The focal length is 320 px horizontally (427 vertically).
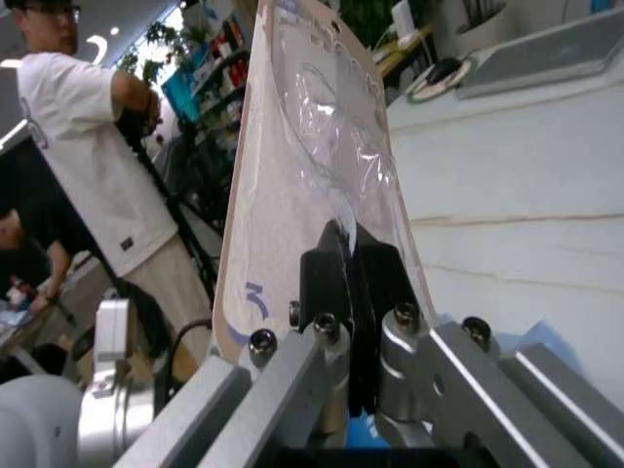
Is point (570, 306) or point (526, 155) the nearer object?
point (570, 306)

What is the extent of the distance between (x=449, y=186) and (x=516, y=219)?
15.4 centimetres

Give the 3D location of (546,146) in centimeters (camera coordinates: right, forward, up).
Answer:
(40.3, 52.3, 11.2)

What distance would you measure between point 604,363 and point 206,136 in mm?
4046

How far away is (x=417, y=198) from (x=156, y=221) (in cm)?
107.1

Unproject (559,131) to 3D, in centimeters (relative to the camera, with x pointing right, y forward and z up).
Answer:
(43.2, 53.2, 13.4)

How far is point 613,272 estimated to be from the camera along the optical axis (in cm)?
33.5

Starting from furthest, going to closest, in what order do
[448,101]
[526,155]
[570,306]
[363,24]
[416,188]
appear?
[363,24] > [448,101] > [416,188] > [526,155] > [570,306]

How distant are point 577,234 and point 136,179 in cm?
133.4

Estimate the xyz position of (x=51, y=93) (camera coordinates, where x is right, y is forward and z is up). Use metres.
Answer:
(-0.829, 1.016, 0.347)

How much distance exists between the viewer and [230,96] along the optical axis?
130.08 inches

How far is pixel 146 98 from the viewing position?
1146 millimetres

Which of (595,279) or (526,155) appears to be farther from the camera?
(526,155)

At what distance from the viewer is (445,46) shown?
2.869 m

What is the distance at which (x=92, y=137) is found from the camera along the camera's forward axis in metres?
1.118

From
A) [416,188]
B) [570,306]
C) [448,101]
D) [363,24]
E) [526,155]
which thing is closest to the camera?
[570,306]

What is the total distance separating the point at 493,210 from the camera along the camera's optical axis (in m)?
0.497

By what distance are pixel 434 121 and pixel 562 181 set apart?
409mm

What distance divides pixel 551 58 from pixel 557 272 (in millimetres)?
486

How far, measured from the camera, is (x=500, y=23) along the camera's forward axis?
2.160 metres

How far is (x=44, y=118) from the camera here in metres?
1.040

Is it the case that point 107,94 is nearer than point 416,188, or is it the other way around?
point 416,188

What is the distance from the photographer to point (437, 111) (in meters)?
0.858
